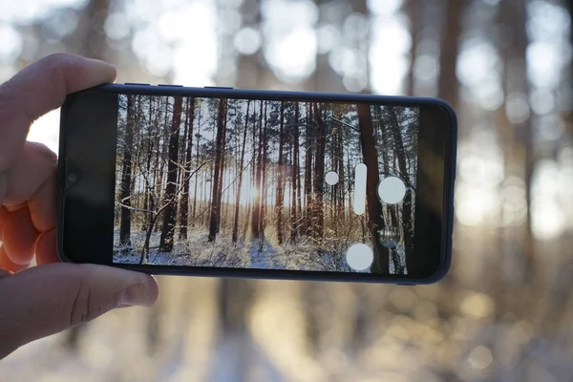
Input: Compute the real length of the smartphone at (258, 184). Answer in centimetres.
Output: 15.5 cm
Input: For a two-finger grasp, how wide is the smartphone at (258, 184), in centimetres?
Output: 7.2 cm
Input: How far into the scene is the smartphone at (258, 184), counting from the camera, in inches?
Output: 8.5 in
